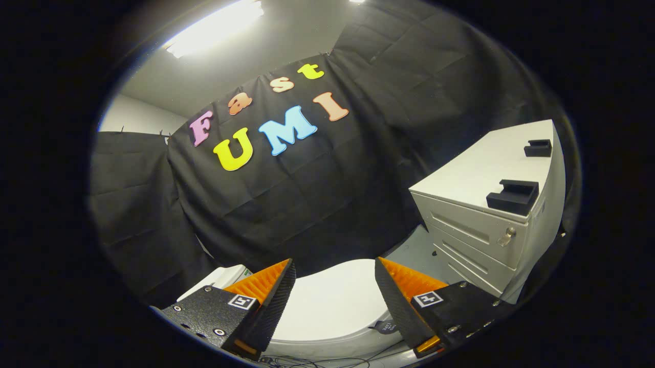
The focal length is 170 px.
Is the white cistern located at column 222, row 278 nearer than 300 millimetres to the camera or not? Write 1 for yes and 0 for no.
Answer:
0
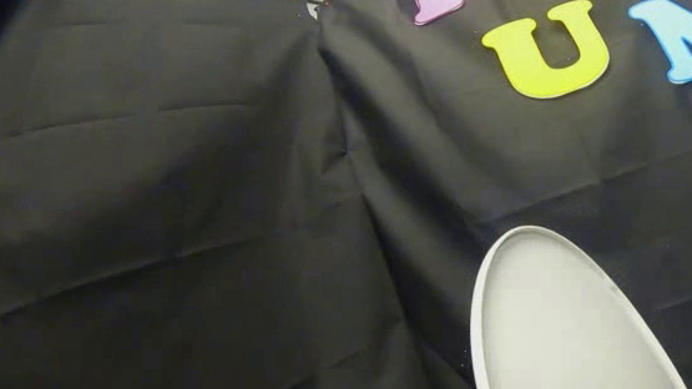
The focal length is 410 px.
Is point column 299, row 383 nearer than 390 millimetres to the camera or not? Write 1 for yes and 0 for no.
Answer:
0
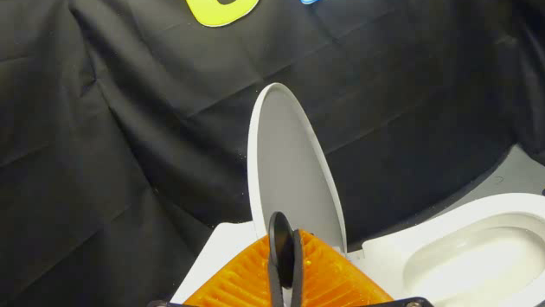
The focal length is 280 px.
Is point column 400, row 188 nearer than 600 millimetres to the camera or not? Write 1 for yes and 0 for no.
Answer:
0
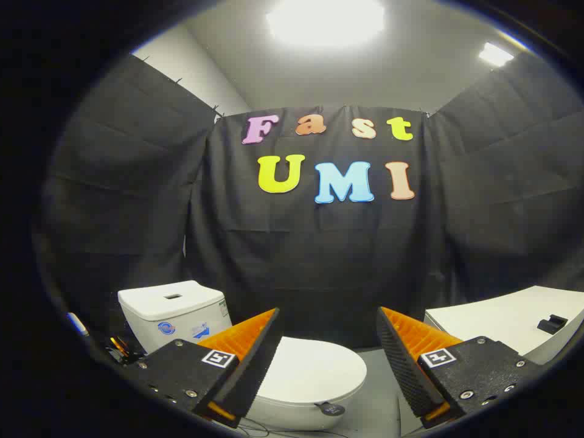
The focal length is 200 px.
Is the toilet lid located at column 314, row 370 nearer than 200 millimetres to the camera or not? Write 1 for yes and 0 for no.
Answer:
0
